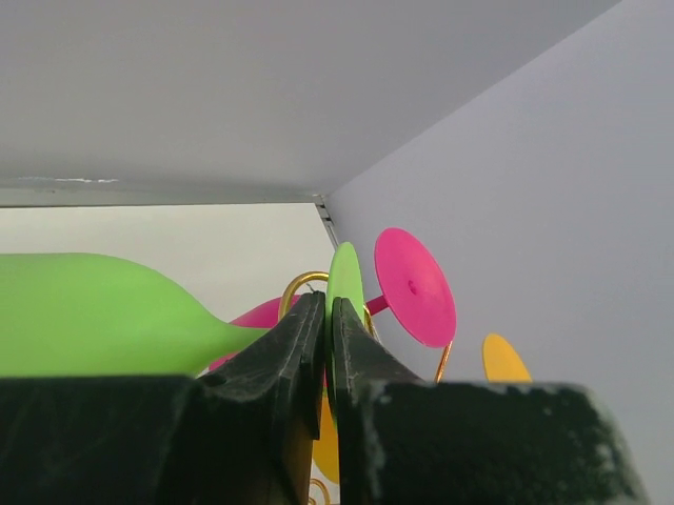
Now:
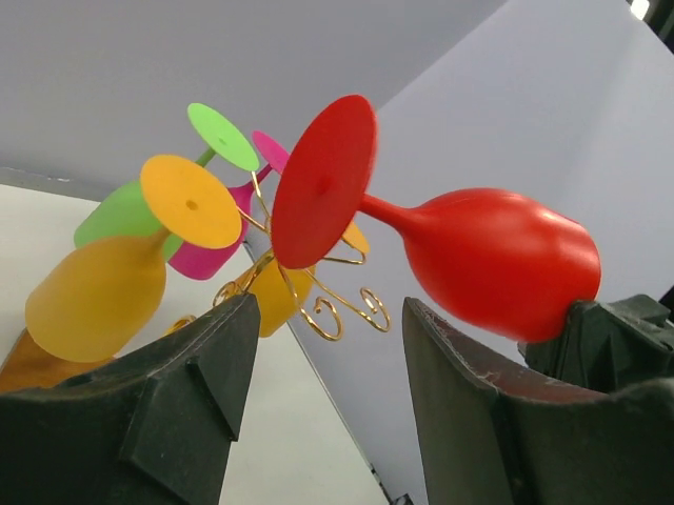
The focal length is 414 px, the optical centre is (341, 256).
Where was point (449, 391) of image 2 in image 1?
on the gripper
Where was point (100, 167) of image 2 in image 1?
[148, 161]
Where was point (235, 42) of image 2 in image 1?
out of view
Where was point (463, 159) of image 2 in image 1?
[656, 154]
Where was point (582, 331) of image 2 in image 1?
moved
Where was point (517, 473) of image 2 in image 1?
on the gripper
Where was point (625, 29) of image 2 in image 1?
out of view
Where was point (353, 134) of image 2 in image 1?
moved
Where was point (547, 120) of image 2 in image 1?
out of view
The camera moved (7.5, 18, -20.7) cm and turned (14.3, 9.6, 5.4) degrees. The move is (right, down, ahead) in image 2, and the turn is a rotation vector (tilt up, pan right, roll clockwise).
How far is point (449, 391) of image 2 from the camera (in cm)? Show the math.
Match in image 1: it moves with the camera, so can't triangulate
Depth ≈ 8.1 cm
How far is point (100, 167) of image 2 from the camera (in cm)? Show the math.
Match in image 1: (148, 161)
Lens distortion: small
With the camera's turn undone = (148, 161) rotated by (-14.3, -9.6, -5.4) degrees = (57, 285)
Shift in y = 285 − 167 = 118 px
Pixels from centre = 285 − 256 = 29 px
Depth = (focal length × move down − pixels from centre × move ahead) ÷ shift = (414 × 18 − 29 × (-20.7)) ÷ 118 = (7452 − (-600.3)) ÷ 118 = 8052.3 ÷ 118 = 68.2 cm
